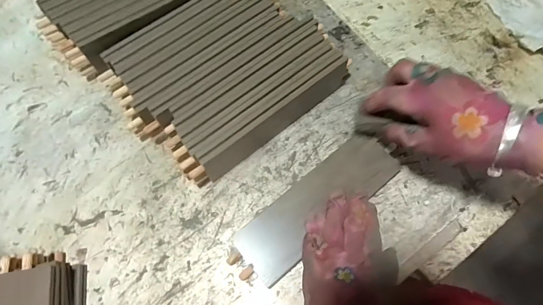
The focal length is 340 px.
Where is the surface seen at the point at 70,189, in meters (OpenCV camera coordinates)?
(-0.235, 0.044, 0.399)

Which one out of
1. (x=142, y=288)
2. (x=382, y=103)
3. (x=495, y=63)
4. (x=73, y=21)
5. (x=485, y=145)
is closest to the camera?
(x=485, y=145)

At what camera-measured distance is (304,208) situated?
38.5 centimetres

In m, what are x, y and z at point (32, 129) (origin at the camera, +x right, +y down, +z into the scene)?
(-0.297, -0.029, 0.426)

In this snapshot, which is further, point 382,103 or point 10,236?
point 10,236

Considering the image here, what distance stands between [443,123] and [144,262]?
0.330 m

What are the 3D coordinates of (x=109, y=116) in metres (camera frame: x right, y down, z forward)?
(-0.205, -0.046, 0.434)

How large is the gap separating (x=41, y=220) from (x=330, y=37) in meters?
0.430

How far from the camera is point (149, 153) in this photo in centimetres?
41.7

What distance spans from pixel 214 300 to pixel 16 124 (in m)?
0.327

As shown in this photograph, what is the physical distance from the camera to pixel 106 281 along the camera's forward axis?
36.6cm

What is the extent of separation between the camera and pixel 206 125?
368 mm

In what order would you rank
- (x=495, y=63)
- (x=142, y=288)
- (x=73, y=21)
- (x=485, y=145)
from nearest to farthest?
1. (x=485, y=145)
2. (x=142, y=288)
3. (x=73, y=21)
4. (x=495, y=63)

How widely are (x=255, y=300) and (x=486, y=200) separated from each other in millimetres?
299

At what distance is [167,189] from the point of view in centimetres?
40.2

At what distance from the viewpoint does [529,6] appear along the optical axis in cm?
51.4

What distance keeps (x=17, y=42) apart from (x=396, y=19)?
21.29 inches

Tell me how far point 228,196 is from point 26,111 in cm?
28.2

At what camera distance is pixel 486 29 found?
51.3cm

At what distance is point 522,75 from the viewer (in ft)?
1.587

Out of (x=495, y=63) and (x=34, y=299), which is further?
(x=495, y=63)

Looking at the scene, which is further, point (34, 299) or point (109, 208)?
point (109, 208)

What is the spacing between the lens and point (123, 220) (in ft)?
1.275
